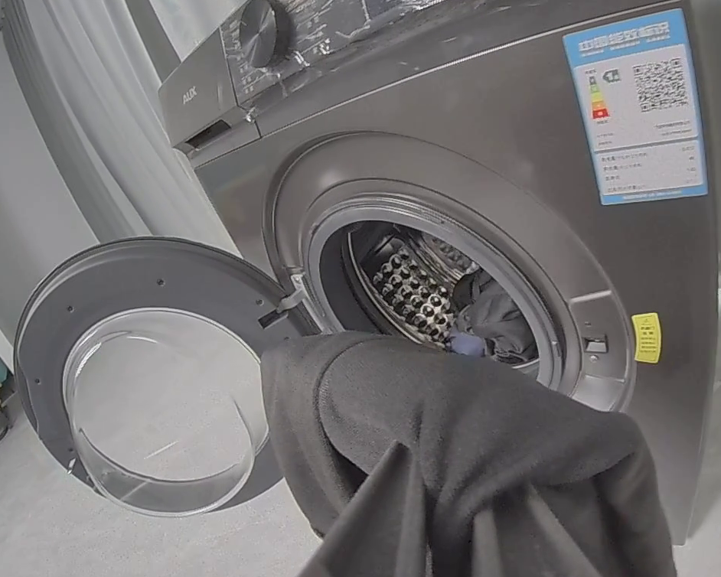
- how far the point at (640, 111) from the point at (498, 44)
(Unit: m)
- Around 0.093 metres.
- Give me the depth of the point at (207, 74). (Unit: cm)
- Around 39.1 centimetres.
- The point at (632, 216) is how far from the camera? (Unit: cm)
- Around 21.2 centimetres.
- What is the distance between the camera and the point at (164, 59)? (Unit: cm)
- Around 128.2 centimetres.
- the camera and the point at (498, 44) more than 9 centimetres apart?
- Yes.
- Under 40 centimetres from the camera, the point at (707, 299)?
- Yes.
